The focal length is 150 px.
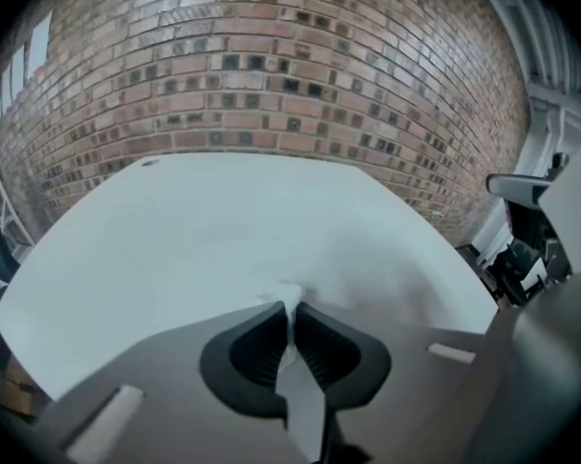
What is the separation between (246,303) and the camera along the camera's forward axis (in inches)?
4.64

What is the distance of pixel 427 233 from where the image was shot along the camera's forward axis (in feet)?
0.805

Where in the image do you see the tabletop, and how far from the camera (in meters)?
(219, 222), 0.184 meters

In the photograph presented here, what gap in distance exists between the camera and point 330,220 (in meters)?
0.224

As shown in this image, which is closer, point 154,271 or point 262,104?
point 154,271

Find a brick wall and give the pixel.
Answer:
[269,72]

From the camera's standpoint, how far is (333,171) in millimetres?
428

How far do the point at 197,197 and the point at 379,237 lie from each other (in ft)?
0.968

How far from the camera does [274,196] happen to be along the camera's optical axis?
0.839ft

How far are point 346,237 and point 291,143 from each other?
41.8 centimetres

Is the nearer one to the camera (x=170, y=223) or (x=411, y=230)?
(x=170, y=223)

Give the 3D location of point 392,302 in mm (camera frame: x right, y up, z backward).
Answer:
(104, -72, -130)

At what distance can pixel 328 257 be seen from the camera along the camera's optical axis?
16.8 centimetres

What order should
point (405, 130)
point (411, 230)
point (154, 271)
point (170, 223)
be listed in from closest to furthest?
point (154, 271) → point (170, 223) → point (411, 230) → point (405, 130)

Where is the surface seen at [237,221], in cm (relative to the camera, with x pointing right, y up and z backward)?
(-6.9, 1.3, -19.0)

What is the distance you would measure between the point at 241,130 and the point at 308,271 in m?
0.482

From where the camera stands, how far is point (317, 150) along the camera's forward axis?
0.501 metres

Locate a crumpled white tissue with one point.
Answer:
(287,298)

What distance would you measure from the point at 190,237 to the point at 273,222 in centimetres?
10.5

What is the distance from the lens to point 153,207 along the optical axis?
184 mm
